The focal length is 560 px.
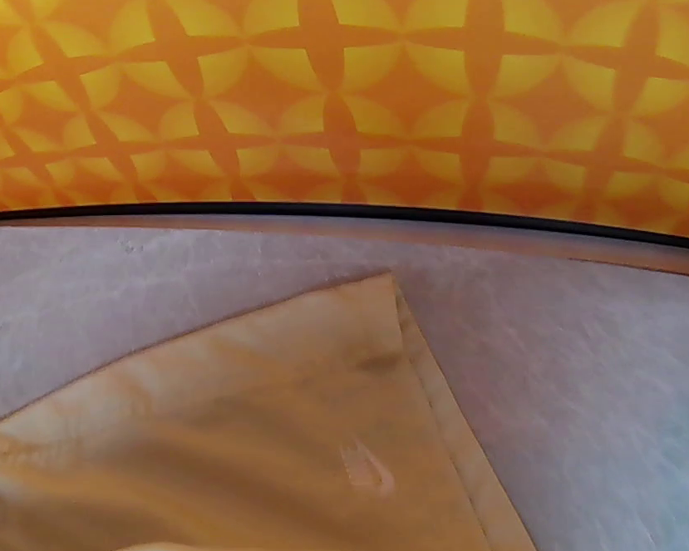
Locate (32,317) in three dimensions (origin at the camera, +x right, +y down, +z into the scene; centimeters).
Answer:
(-21.9, 2.6, 35.0)

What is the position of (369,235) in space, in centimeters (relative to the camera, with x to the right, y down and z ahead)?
(1.6, -2.5, 35.0)

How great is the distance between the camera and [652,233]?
327 millimetres

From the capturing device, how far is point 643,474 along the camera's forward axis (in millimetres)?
261

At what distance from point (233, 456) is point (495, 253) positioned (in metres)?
0.193

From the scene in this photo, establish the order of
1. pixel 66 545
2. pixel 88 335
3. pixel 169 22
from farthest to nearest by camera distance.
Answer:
pixel 88 335 → pixel 66 545 → pixel 169 22

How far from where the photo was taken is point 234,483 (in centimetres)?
28.5

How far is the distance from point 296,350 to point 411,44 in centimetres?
17.8

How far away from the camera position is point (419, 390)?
0.299 meters

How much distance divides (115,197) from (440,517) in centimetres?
30.1

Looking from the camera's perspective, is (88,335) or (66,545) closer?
(66,545)

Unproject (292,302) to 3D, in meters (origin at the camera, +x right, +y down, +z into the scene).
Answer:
(-0.030, 0.016, 0.330)

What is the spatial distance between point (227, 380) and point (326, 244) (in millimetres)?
102

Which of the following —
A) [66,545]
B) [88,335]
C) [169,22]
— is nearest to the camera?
[169,22]

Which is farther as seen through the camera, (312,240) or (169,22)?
(312,240)

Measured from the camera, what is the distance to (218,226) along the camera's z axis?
1.219 feet

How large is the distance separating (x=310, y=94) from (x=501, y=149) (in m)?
0.105

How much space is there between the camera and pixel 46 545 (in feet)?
0.896

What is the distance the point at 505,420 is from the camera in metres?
0.286

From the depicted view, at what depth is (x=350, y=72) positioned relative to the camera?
0.837ft

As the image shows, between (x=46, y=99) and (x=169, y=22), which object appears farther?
(x=46, y=99)

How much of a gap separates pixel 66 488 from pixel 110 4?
275 mm

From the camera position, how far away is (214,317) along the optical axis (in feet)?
1.095
